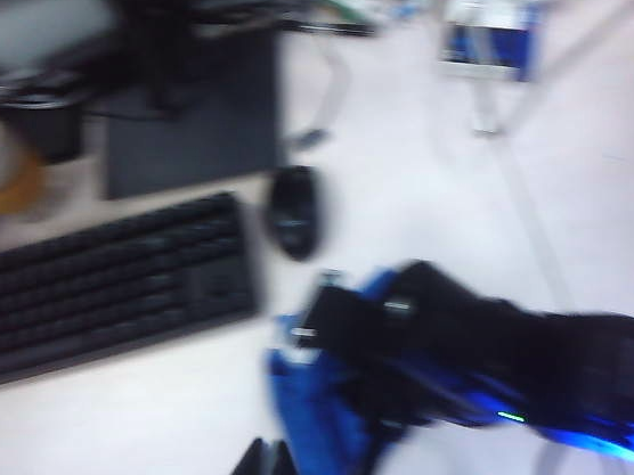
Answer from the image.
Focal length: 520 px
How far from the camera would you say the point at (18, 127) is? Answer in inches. 26.8
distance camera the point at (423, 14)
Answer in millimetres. 646
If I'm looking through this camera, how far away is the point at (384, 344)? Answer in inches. 11.4
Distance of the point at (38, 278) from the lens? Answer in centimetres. 54.0
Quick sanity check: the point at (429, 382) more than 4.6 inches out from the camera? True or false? true
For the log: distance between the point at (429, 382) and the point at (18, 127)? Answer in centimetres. 64.4
